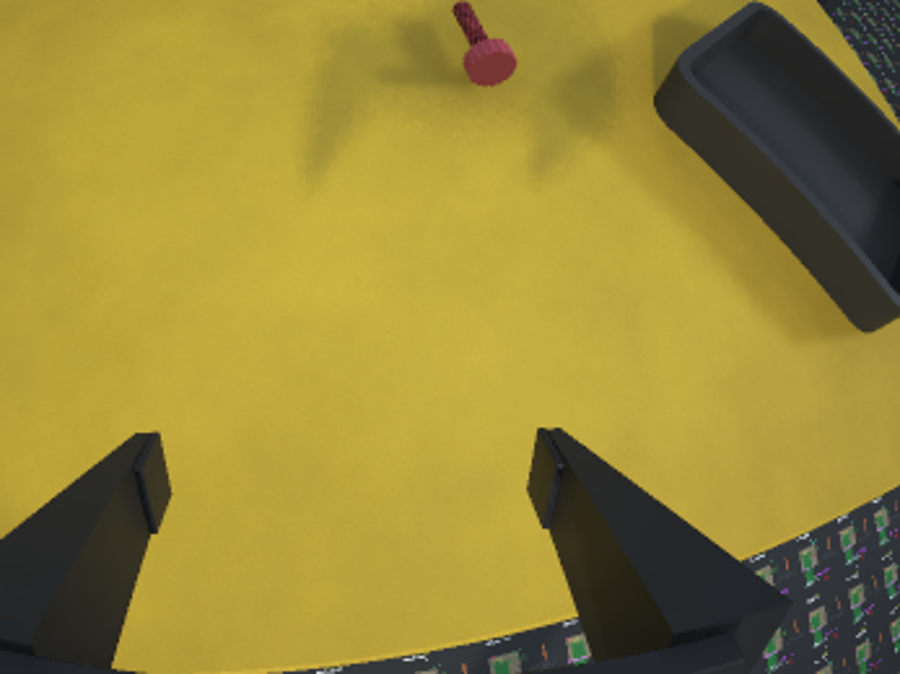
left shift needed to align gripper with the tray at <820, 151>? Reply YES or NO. NO
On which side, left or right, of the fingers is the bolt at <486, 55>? right
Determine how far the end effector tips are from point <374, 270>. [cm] 11.0 cm
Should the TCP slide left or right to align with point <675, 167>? right
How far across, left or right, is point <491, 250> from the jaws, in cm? right: 5.7 cm
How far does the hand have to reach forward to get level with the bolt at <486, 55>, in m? 0.165 m
